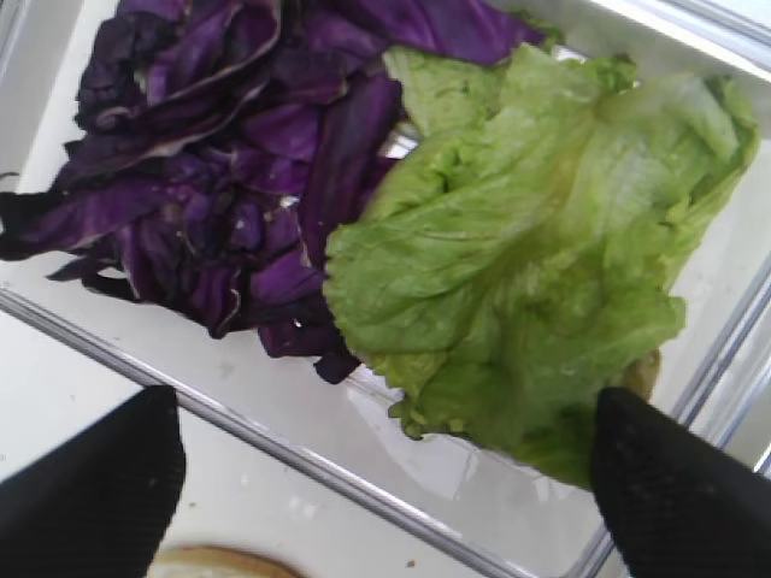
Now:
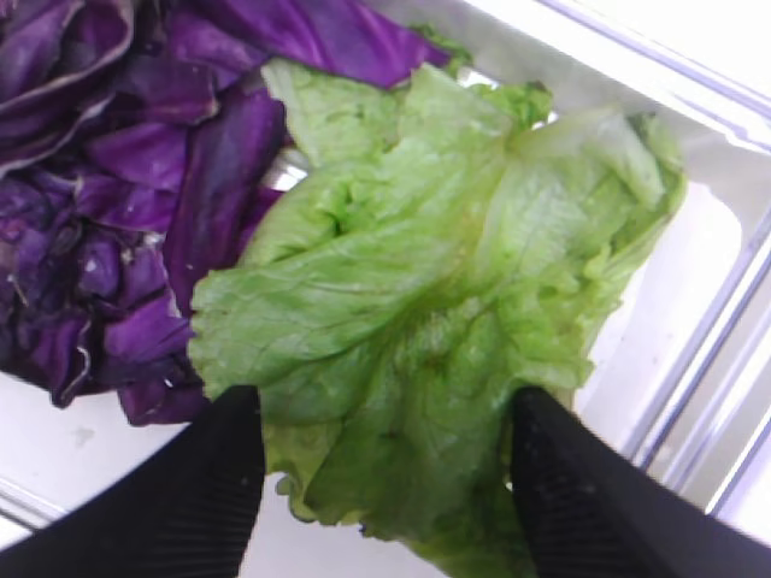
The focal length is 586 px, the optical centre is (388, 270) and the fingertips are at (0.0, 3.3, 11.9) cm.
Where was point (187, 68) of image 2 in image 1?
[321, 56]
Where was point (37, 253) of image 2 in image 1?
[202, 212]
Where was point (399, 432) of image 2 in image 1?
[497, 362]
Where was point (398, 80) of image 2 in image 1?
[499, 58]
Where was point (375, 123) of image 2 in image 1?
[478, 96]
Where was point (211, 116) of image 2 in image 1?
[341, 96]
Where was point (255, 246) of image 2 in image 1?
[375, 204]
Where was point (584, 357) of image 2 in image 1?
[668, 292]
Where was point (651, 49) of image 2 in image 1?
[725, 18]
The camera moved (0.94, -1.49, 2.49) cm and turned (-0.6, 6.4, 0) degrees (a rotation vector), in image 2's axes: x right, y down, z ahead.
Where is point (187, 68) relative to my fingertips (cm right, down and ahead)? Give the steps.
Match in image 1: (321, 56)
Lens distortion: small
Without the rotation = (321, 56) rotated by (0.6, -6.4, 0) degrees = (253, 45)
Shift in x = 253 − 187 = 66 px
Pixels from centre = 253 − 388 = -135 px
Depth = (focal length × move right − pixels from centre × move ahead) ÷ shift = (586 × 0.94 − (-135) × 2.49) ÷ 66 = (550.84 − (-336.15)) ÷ 66 = 886.99 ÷ 66 = 13.4 cm
Right of the camera = (x − centre x) × depth ÷ focal length = (187 − 388) × 13.4 ÷ 586 = -4.6 cm
Down from the camera = (y − centre y) × depth ÷ focal length = (68 − 270) × 13.4 ÷ 586 = -4.6 cm
From the fingertips = (right, down, depth) − fingertips = (-4.6, -4.6, 13.4) − (0.0, 3.3, 11.9) = (-4.6, -7.9, 1.5) cm
Between the fingers? no
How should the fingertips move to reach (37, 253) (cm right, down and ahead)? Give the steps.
Match in image 1: (202, 212)
Lens distortion: small
Without the rotation = (202, 212) rotated by (0.6, -6.4, 0) degrees = (127, 203)
Shift in x = 127 − 37 = 90 px
Pixels from centre = 127 − 388 = -261 px
Depth = (focal length × move right − pixels from centre × move ahead) ÷ shift = (586 × 0.94 − (-261) × 2.49) ÷ 90 = (550.84 − (-649.89)) ÷ 90 = 1200.73 ÷ 90 = 13.3 cm
Right of the camera = (x − centre x) × depth ÷ focal length = (37 − 388) × 13.3 ÷ 586 = -8.0 cm
Down from the camera = (y − centre y) × depth ÷ focal length = (253 − 270) × 13.3 ÷ 586 = -0.4 cm
From the fingertips = (right, down, depth) − fingertips = (-8.0, -0.4, 13.3) − (0.0, 3.3, 11.9) = (-8.0, -3.7, 1.4) cm
Between the fingers? no
